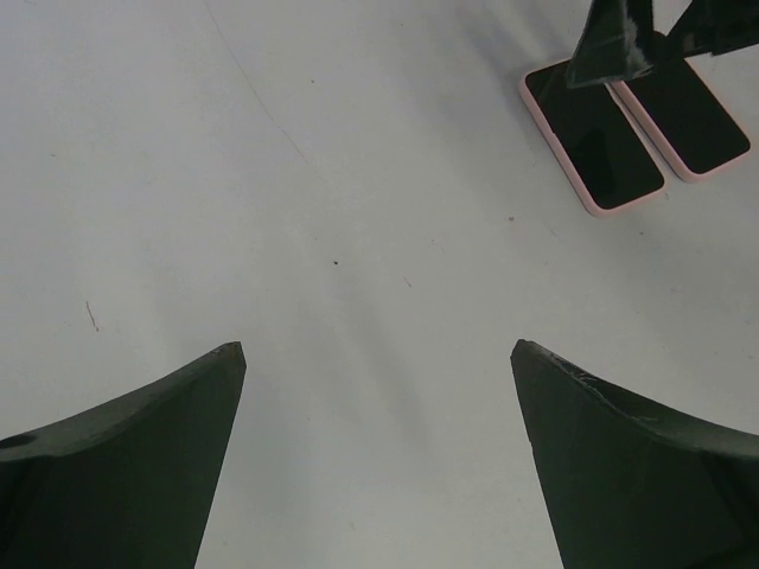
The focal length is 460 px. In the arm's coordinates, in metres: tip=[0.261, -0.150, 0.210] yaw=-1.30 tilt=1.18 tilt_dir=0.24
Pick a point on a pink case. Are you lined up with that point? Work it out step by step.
Pink case: at (541, 121)
Where the gripper would land if it went straight down: (367, 393)
Offset right in the picture ≈ 0.156 m
Offset up in the picture ≈ 0.236 m
Picture right, in the arm's axes = (cos(yaw), sin(yaw)) = (cos(-1.30), sin(-1.30)) = (0.267, -0.964)
Picture up, in the arm's axes = (-sin(yaw), cos(yaw)) = (0.964, 0.267)
Move = offset right × picture right + offset up × picture up = 0.156 × (0.267, -0.964) + 0.236 × (0.964, 0.267) = (0.269, -0.087) m
Target = tip + move = (0.261, -0.150) + (0.269, -0.087) = (0.530, -0.237) m
Length of the move = √(0.269² + (-0.087)²) = 0.283 m
Lined up (within 0.02 m)? 0.283 ≥ 0.02, so no
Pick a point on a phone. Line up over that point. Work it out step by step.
Phone: at (605, 159)
Where the gripper would land if it went straight down: (367, 393)
Offset right in the picture ≈ 0.208 m
Offset up in the picture ≈ 0.196 m
Picture right, in the arm's axes = (cos(yaw), sin(yaw)) = (cos(-1.30), sin(-1.30)) = (0.267, -0.964)
Picture up, in the arm's axes = (-sin(yaw), cos(yaw)) = (0.964, 0.267)
Move = offset right × picture right + offset up × picture up = 0.208 × (0.267, -0.964) + 0.196 × (0.964, 0.267) = (0.244, -0.148) m
Target = tip + move = (0.261, -0.150) + (0.244, -0.148) = (0.505, -0.298) m
Length of the move = √(0.244² + (-0.148)²) = 0.285 m
Lined up to begin with (within 0.02 m)? 0.285 ≥ 0.02, so no
